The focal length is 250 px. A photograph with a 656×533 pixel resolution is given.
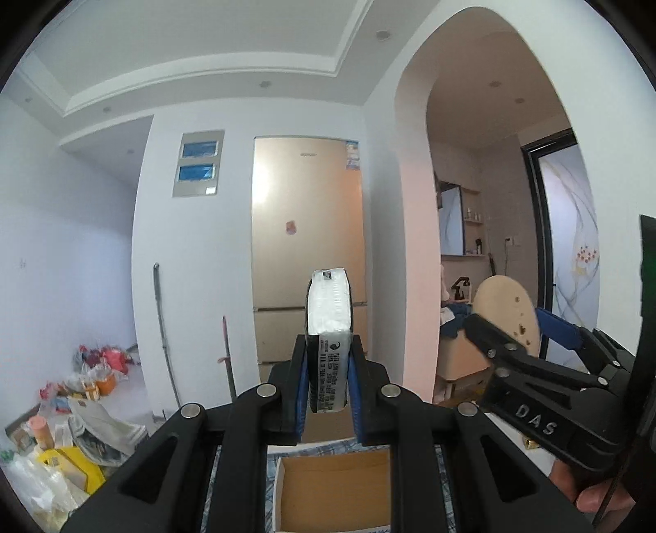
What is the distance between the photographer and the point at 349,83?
141.7 centimetres

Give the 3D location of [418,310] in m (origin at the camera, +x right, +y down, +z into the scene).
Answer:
(0.500, 0.189, 1.316)

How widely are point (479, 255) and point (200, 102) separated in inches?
102.84

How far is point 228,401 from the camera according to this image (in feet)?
4.907

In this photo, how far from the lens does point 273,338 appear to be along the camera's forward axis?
107.5cm

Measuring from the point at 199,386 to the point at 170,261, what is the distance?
0.859 m

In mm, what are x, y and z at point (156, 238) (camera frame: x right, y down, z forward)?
(-1144, -252, 1384)

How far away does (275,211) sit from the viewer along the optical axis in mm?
1070

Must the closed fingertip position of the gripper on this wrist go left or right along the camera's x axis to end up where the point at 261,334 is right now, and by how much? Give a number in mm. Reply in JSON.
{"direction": "left", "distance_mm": 292}

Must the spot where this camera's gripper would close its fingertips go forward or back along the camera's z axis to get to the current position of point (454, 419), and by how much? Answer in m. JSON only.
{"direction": "back", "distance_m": 0.070}

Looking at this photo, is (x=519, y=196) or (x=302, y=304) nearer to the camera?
(x=302, y=304)

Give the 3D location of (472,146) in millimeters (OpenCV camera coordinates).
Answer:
(1377, -1237, 1886)

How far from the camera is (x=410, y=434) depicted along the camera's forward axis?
0.055 meters

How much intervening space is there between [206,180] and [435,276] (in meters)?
1.561

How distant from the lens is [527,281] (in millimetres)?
1558

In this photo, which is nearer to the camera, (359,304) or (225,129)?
(359,304)

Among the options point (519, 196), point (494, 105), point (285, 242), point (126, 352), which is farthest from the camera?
point (126, 352)

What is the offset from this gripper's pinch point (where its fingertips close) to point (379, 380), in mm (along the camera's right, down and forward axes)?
(19, 3, -46)

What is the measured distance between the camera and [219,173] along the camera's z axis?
1.476 m

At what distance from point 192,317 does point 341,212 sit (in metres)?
1.136

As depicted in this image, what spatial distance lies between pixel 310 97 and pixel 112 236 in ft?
9.318

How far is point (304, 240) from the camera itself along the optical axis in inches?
43.33

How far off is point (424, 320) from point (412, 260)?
0.345 m

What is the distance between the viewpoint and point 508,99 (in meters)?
1.116

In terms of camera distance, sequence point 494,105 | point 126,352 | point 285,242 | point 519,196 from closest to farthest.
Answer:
point 285,242 → point 494,105 → point 519,196 → point 126,352

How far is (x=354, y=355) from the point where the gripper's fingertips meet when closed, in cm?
3.5

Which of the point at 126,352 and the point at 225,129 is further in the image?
the point at 126,352
